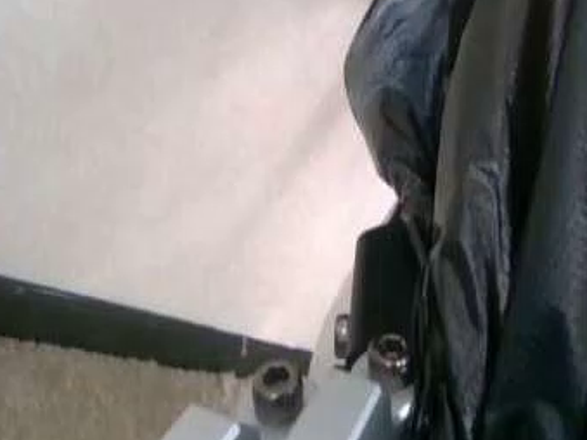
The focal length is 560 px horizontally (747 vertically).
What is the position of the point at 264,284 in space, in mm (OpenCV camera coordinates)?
(-27, 50, 584)

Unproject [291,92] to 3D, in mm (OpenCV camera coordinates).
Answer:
(0, -71, 424)

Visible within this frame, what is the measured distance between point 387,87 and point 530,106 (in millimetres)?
51

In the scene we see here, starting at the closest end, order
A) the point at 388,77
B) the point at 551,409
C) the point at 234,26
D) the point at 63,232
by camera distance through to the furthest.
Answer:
the point at 551,409, the point at 388,77, the point at 234,26, the point at 63,232

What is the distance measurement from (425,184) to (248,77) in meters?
0.30

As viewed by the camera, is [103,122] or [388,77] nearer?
[388,77]

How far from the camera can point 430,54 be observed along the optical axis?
127mm

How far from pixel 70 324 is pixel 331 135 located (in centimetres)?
26.3

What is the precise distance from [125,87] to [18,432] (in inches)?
9.61

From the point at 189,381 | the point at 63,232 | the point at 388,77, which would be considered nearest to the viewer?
the point at 388,77

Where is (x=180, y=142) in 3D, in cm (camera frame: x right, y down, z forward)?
(-8.0, -4.2, 42.9)

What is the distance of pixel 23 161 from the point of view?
15.89 inches

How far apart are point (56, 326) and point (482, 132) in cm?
50.0

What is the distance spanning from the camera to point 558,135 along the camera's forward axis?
82 mm

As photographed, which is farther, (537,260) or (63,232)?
(63,232)

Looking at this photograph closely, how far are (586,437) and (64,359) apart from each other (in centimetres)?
52.6

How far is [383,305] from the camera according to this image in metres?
0.11

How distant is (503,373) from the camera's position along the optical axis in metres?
0.08

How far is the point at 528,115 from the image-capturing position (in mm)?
87

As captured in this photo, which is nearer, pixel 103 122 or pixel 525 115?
pixel 525 115

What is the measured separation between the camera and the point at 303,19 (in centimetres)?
38.3

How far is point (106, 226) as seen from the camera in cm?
46.7

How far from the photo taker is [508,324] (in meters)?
0.08
